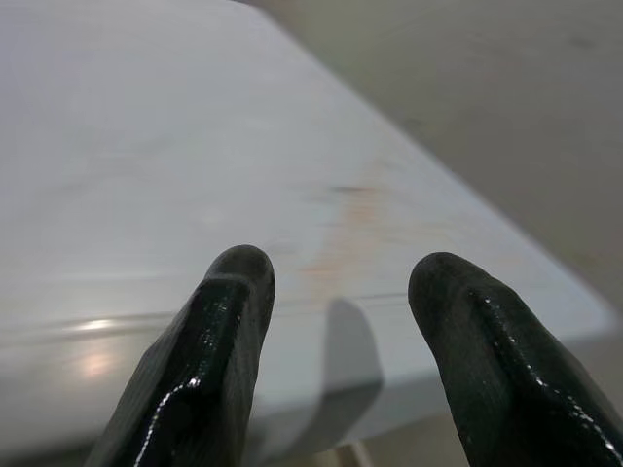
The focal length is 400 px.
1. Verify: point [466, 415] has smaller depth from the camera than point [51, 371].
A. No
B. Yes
B.
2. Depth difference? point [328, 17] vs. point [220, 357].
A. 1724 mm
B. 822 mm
B.
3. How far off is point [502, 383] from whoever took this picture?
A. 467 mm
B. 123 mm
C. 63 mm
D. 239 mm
C.
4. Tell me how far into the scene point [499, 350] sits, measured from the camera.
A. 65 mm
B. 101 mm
A.
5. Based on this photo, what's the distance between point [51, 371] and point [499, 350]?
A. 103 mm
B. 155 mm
A.
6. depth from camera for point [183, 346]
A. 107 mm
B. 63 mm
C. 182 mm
B.
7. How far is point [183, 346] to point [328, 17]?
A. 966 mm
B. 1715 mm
A.
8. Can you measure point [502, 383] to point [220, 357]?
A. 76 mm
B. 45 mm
B.
